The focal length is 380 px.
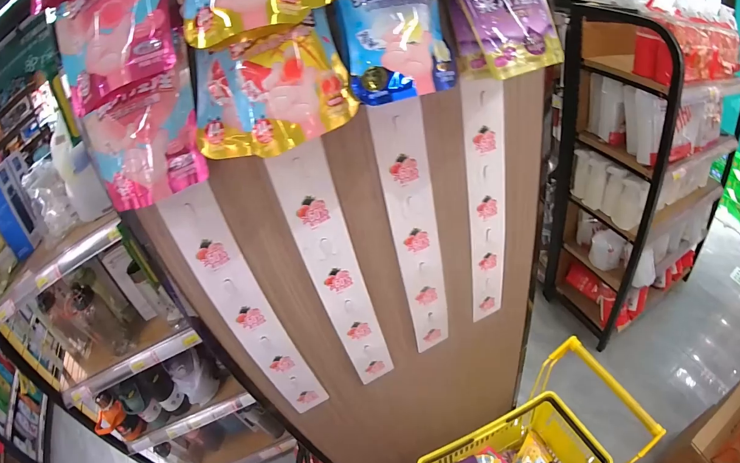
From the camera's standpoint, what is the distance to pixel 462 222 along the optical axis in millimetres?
503

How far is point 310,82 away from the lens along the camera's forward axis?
11.33 inches

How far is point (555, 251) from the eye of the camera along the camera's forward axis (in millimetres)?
1520

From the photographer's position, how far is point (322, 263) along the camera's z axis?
0.447 m

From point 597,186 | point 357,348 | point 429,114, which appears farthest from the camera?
point 597,186

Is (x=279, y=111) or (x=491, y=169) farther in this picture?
(x=491, y=169)

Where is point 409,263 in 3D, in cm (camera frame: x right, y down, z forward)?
(5.3, 4.2, 49.7)

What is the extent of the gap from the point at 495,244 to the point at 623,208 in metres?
0.857

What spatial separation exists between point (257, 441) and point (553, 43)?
162.8 cm

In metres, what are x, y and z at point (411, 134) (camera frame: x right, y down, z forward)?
(0.044, -0.108, 0.406)

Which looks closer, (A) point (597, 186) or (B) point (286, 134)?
(B) point (286, 134)

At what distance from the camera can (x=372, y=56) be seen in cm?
29.5

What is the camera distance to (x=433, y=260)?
508 mm

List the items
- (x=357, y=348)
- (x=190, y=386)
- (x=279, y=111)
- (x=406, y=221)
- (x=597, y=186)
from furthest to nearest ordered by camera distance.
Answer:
(x=597, y=186)
(x=190, y=386)
(x=357, y=348)
(x=406, y=221)
(x=279, y=111)

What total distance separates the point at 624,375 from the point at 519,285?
1407mm

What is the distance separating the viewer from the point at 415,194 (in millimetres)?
447

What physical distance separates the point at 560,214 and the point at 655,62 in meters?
0.808

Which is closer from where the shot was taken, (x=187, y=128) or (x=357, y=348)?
(x=187, y=128)

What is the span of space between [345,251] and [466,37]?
0.914 feet

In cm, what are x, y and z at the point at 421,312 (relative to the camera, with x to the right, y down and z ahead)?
(7.7, 12.2, 55.6)

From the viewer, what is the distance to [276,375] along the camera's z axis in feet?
1.680

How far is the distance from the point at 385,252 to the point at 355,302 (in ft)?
0.267

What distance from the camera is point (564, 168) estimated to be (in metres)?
1.247
